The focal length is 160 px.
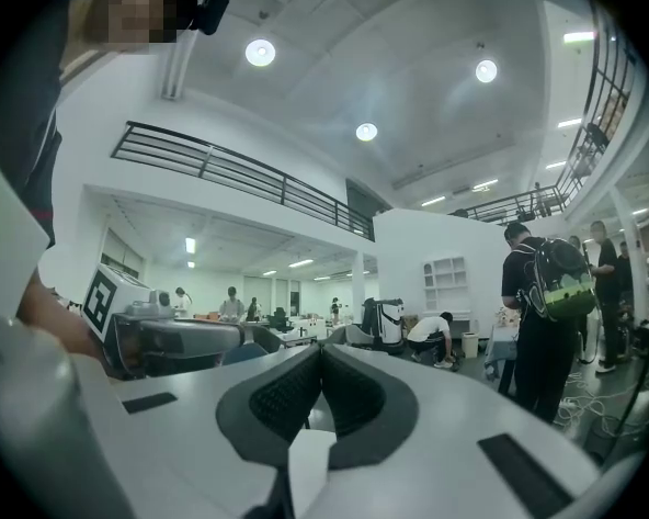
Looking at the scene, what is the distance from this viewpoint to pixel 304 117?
418.8 centimetres

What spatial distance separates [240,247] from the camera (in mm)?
4828

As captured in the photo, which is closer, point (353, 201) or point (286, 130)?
point (286, 130)

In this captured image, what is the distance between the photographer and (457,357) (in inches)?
104.41

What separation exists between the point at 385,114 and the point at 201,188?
6.064m

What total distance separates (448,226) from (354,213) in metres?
3.286

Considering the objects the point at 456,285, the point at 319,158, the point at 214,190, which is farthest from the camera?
the point at 319,158

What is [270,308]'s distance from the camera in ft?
27.207

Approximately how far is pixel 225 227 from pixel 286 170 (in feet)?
7.430

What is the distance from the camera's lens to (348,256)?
220.46 inches

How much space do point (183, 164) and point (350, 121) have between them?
4951mm

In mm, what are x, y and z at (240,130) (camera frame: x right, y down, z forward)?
(-2269, -3552, 3540)

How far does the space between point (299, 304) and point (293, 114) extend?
26.761ft

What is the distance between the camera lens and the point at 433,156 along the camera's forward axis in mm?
6027

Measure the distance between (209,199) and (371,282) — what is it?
25.613ft

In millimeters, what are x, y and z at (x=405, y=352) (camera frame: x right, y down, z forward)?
(1981, 2275, 3529)

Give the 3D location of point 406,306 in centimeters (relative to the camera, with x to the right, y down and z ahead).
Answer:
(250.2, 143.9, 469.6)

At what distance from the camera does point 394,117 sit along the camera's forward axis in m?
4.568

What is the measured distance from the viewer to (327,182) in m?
5.237

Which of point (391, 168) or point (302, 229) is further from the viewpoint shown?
point (391, 168)

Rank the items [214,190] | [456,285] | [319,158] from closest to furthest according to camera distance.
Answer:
[214,190], [456,285], [319,158]

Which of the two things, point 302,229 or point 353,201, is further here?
point 353,201

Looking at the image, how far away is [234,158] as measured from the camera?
323.3cm
